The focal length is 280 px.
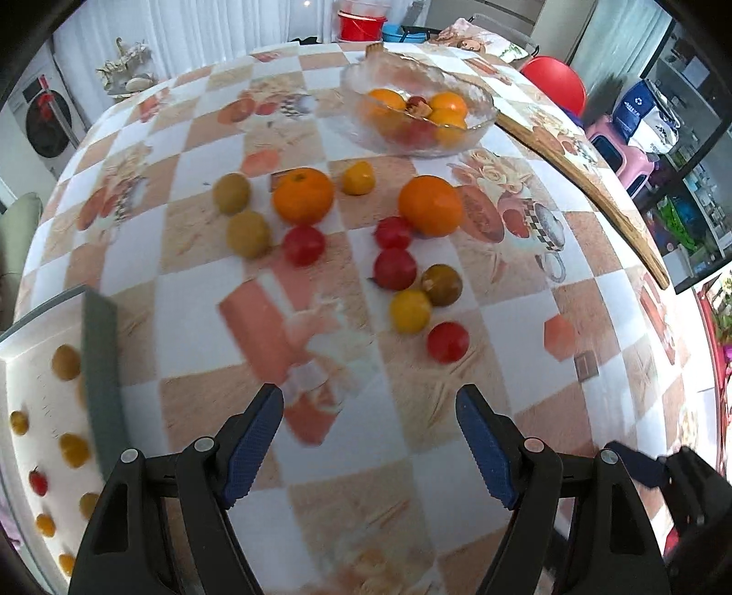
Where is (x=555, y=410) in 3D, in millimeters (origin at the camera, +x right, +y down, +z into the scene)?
(116, 61, 139)

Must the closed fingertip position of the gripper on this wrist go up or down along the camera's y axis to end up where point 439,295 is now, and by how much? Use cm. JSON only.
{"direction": "up", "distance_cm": 4.3}

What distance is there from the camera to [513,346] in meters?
0.150

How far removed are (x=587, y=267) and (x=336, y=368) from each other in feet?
0.691

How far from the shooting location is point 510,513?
11.7 centimetres

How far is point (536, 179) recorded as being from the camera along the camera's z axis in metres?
0.206

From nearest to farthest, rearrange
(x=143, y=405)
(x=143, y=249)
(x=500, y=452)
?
(x=500, y=452)
(x=143, y=405)
(x=143, y=249)

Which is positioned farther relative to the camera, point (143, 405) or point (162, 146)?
point (162, 146)

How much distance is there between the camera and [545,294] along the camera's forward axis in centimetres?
16.5

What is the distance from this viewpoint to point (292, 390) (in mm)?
132

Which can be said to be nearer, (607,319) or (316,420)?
(316,420)

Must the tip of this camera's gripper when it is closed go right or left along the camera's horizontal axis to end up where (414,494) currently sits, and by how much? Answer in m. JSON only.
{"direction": "right", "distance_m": 0.023}

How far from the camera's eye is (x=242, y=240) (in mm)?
138

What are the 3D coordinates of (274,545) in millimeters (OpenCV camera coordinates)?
(-49, 120, 102)

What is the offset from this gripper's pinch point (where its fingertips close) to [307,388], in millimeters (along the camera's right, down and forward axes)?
(-30, 3, 3)

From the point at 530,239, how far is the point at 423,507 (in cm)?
18.9

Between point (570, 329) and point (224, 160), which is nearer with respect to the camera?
point (570, 329)

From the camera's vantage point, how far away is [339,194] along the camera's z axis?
174 millimetres

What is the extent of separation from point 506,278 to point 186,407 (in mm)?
204

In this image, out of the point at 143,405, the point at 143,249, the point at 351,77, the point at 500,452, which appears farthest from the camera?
the point at 351,77

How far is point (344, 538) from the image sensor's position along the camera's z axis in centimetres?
10.8

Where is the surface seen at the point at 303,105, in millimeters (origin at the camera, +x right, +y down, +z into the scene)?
(-62, -197, 211)

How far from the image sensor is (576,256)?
18.1 cm

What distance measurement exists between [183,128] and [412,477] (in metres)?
0.350

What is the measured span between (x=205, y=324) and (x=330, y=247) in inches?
3.32

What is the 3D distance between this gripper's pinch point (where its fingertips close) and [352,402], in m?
0.012

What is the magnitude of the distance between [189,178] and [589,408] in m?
0.342
